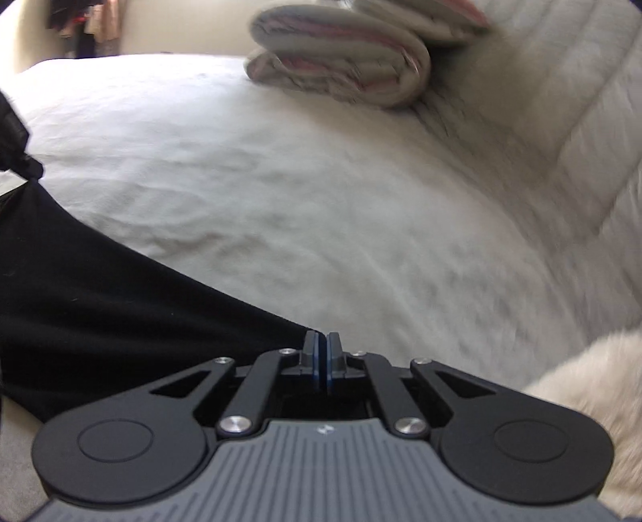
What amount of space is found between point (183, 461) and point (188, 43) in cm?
261.2

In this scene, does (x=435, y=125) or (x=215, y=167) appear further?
(x=435, y=125)

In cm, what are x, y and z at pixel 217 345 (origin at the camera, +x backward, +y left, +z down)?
(-15.4, 5.9, 4.4)

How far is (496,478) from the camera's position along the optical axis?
36mm

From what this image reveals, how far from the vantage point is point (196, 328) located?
6.17 inches

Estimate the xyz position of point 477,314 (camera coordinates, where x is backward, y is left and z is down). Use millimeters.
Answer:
(-235, -136, 43)

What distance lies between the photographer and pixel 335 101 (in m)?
0.67

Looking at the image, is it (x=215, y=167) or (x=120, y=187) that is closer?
(x=120, y=187)

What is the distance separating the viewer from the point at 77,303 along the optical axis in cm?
13.5

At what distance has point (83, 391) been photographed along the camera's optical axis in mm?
108

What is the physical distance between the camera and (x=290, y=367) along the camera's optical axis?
9.6 cm

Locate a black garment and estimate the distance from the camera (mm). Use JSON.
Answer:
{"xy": [100, 289], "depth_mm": 149}

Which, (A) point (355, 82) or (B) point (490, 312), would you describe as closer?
(B) point (490, 312)

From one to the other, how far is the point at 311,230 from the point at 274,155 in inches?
5.96

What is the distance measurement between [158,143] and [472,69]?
0.75 m

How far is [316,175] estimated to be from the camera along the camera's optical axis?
0.34m

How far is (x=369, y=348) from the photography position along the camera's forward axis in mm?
192

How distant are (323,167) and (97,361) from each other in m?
0.32
